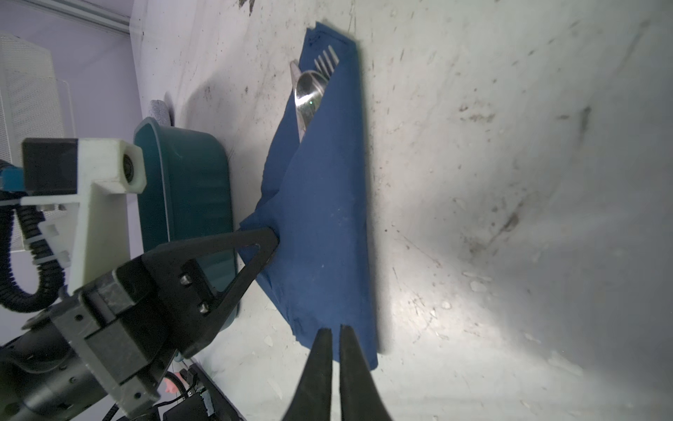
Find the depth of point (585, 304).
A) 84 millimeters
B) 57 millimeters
A
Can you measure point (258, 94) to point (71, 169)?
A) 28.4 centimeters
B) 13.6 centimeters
B
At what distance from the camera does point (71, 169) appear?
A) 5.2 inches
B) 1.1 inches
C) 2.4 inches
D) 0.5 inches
A
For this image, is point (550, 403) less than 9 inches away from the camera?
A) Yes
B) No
A
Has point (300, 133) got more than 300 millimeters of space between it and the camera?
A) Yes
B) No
B
